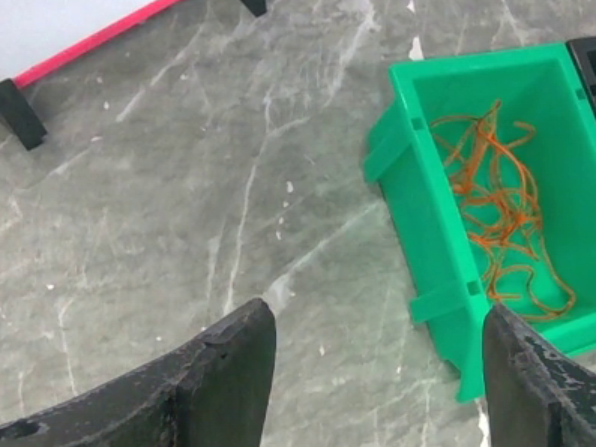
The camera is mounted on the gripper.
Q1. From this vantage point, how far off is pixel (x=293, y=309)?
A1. Roughly 371 millimeters from the viewpoint.

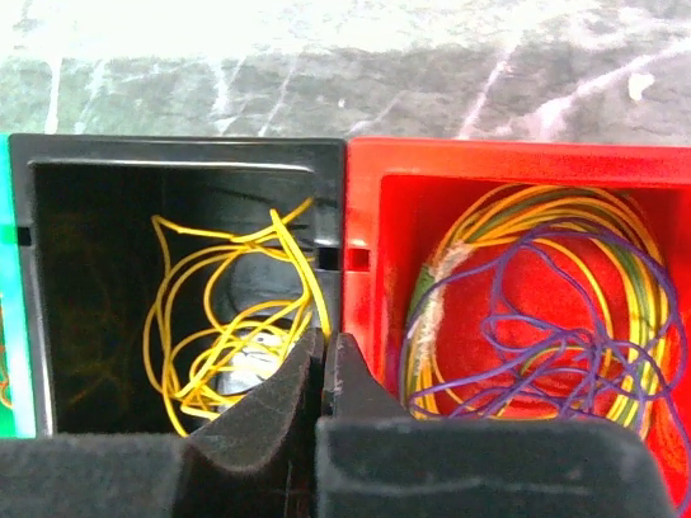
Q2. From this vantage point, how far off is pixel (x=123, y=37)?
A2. Roughly 260 millimeters from the viewpoint.

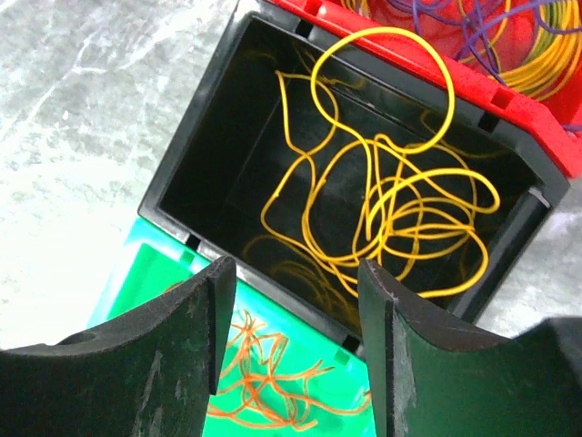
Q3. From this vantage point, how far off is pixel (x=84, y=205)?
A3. Roughly 309 millimeters from the viewpoint.

